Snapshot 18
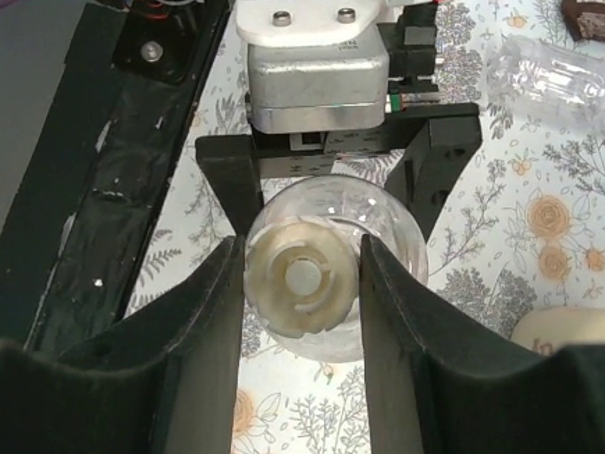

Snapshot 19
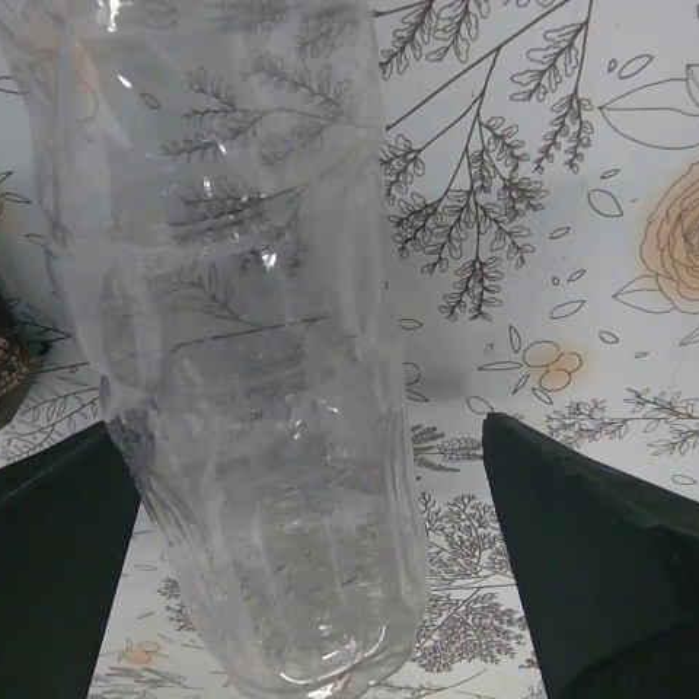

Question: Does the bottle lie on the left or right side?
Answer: left

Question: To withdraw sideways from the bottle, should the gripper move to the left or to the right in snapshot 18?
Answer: left

